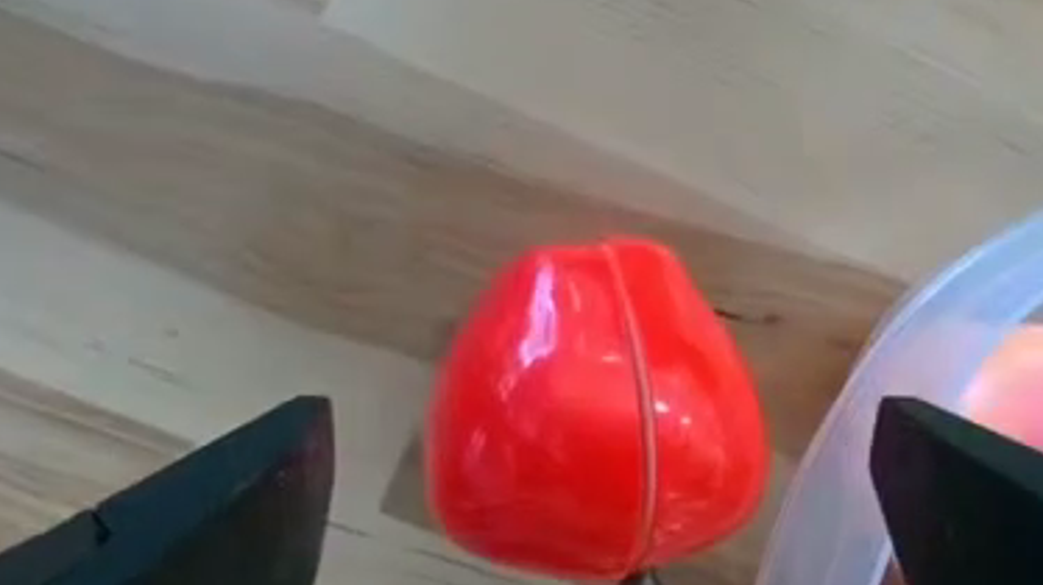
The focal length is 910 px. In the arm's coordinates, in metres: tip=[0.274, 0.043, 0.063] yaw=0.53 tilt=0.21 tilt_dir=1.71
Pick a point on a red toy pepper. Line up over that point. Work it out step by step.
Red toy pepper: pixel (595, 405)
Where the gripper would land: (588, 372)
Gap right in the image ≈ 0.001 m
Gap up in the image ≈ -0.005 m
Image right, in the arm's axes = (cos(yaw), sin(yaw)) = (cos(0.53), sin(0.53)) = (0.863, 0.506)
Image up, in the arm's axes = (-sin(yaw), cos(yaw)) = (-0.506, 0.863)
Move = gap right × image right + gap up × image up = 0.001 × (0.863, 0.506) + (-0.005) × (-0.506, 0.863) = (0.003, -0.004) m
Target = tip + move = (0.274, 0.043) + (0.003, -0.004) = (0.277, 0.039) m
Distance to move = √(0.003² + (-0.004)²) = 0.005 m
Already lined up (within 0.02 m)? 0.005 < 0.02, so yes
